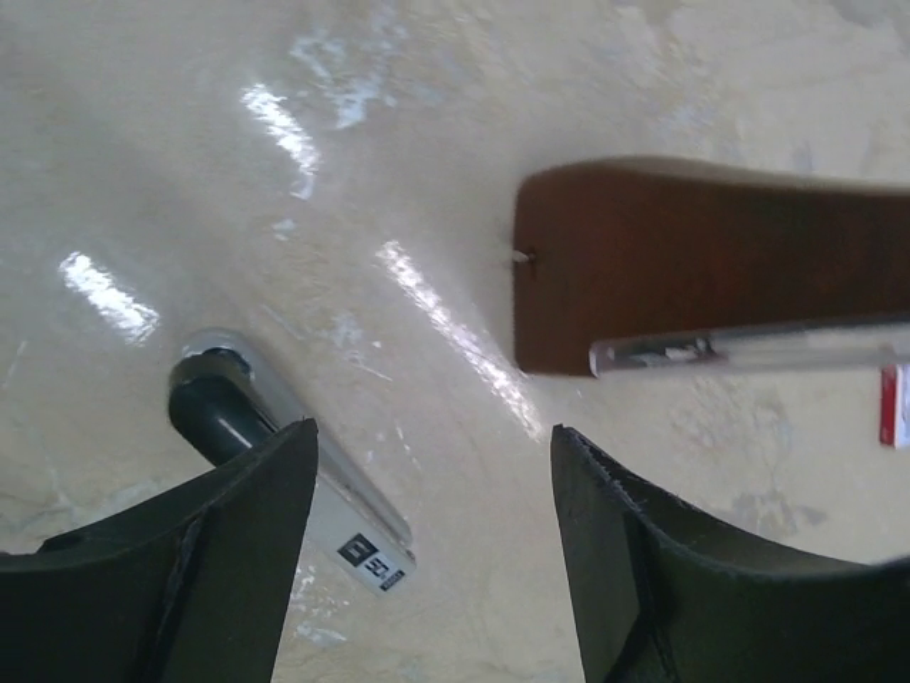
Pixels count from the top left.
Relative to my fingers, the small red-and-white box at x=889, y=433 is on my right.
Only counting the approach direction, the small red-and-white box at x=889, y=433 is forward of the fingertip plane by 0.138 m.
